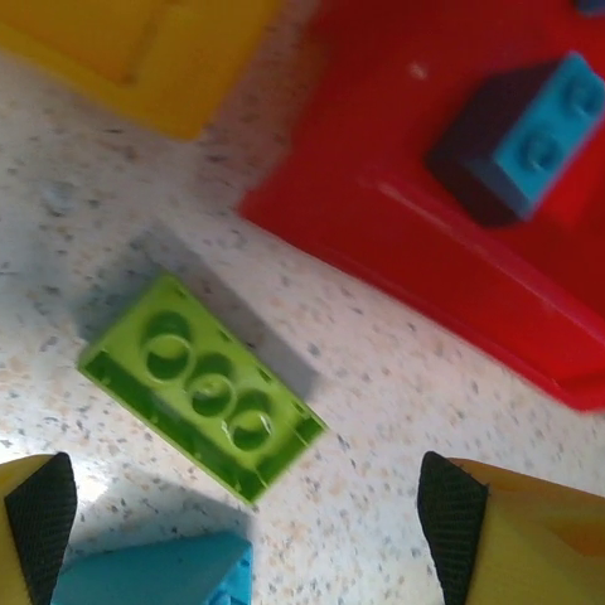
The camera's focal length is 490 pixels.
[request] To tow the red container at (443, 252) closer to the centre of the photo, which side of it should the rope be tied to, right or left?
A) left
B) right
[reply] A
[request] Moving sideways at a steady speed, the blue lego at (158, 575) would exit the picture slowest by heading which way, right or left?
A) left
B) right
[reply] B
